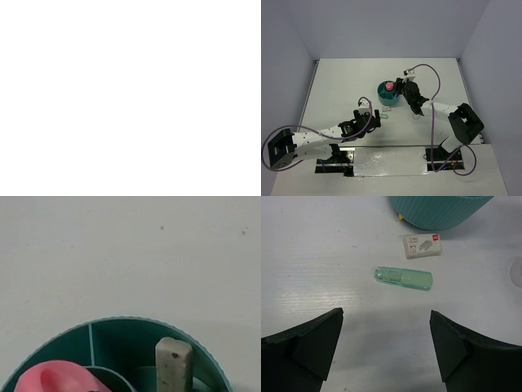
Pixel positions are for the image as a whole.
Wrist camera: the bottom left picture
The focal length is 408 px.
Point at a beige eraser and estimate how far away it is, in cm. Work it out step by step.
Position in the image: (172, 374)
Endpoints: (156, 377), (192, 377)
Span in the image = 192 - 156 = 36 px
True span ≈ 2.1 cm
Depth = focal length × true span / span in the image = 408 × 2.1 / 36 = 23.8 cm
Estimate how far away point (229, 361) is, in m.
0.320
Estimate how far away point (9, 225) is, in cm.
45.7
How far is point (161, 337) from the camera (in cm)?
24.6
